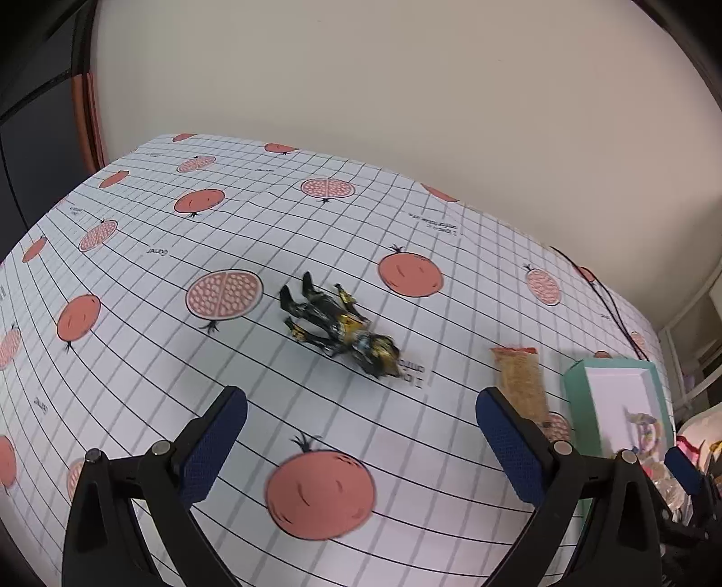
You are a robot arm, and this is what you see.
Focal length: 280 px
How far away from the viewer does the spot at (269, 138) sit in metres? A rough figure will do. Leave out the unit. 0.46
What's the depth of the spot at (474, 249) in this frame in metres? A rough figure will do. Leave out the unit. 0.32
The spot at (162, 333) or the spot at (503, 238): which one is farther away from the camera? spot at (503, 238)
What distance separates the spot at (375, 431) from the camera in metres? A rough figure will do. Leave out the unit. 0.18
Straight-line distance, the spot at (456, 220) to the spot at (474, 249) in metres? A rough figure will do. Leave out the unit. 0.06
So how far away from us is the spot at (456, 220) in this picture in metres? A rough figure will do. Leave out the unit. 0.35
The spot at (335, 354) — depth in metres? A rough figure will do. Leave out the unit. 0.21
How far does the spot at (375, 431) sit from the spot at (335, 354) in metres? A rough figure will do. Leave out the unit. 0.07
